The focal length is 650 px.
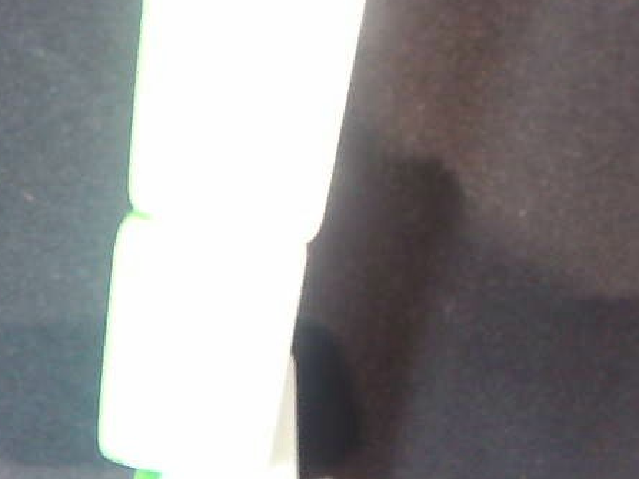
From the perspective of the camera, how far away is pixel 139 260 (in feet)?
0.249

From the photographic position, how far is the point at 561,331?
0.400ft

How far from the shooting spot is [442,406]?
12.6 centimetres

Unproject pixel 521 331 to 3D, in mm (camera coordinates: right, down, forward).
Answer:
(37, 17, 122)

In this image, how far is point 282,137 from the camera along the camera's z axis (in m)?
0.069

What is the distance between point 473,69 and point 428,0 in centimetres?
1.3

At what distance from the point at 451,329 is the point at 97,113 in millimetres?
74

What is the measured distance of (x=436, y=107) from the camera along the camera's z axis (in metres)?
0.111

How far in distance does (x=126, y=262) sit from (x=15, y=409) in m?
0.070

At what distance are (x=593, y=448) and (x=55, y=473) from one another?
0.356 ft

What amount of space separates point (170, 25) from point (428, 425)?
0.091 m

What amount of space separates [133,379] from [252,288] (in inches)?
0.78

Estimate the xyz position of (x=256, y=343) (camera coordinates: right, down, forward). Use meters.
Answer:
(-0.007, 0.012, 0.076)

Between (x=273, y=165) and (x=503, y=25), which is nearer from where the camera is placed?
(x=273, y=165)

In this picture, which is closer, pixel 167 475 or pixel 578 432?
pixel 167 475

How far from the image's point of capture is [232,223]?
2.81 inches

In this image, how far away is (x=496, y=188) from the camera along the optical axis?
114 millimetres

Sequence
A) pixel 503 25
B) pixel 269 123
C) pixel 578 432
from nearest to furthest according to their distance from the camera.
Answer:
pixel 269 123, pixel 503 25, pixel 578 432

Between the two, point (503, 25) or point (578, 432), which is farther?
point (578, 432)

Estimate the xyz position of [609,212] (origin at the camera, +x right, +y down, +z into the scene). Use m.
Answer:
(0.050, -0.005, 0.115)

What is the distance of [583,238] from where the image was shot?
11.7 cm

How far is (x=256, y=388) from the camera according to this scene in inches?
3.06

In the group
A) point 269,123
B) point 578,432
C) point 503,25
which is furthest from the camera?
point 578,432
